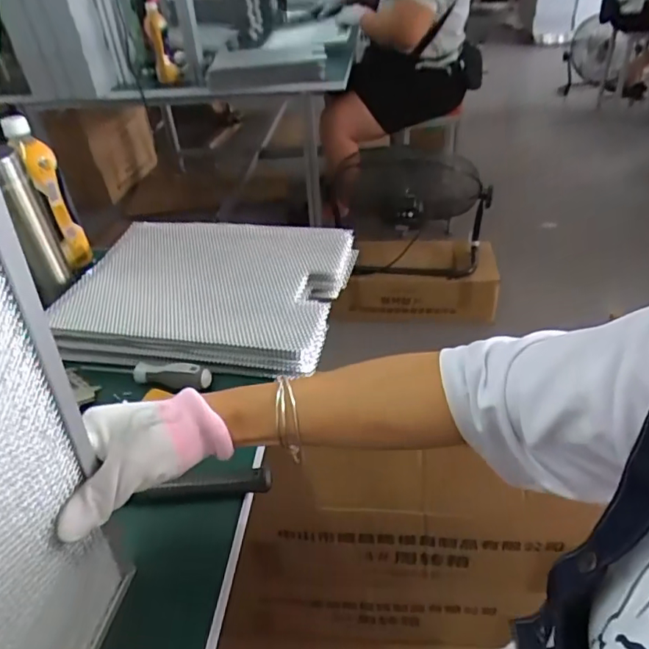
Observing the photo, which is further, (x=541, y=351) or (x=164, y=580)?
(x=164, y=580)

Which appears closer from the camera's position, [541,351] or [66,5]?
[541,351]

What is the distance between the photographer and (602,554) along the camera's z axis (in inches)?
11.83

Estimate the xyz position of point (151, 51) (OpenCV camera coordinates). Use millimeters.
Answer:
(-525, -827, 1620)

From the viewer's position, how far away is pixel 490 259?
1716 millimetres

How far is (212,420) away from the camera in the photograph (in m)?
0.36

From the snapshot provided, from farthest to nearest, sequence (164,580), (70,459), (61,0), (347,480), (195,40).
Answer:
(195,40), (61,0), (347,480), (164,580), (70,459)

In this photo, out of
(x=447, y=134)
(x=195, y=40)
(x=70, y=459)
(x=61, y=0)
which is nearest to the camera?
(x=70, y=459)

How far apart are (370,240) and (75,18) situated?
1.10 m

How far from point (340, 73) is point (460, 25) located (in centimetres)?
71.1

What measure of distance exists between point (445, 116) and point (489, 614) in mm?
1771

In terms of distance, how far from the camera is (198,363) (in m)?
0.59

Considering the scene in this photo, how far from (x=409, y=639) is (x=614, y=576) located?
2.230 feet

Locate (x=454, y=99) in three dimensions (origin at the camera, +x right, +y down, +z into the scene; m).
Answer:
(0.525, -0.906, 2.153)

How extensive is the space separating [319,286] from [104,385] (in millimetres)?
282

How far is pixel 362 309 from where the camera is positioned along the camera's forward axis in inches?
69.82

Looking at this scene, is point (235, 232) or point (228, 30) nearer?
point (235, 232)

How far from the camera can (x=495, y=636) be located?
0.81 metres

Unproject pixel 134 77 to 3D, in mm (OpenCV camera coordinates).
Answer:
(-578, -752, 1631)

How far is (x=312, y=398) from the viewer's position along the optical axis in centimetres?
37.9

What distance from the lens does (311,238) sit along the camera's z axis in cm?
75.9

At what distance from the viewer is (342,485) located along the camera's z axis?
62.8 centimetres

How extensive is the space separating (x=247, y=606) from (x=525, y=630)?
56.6 cm
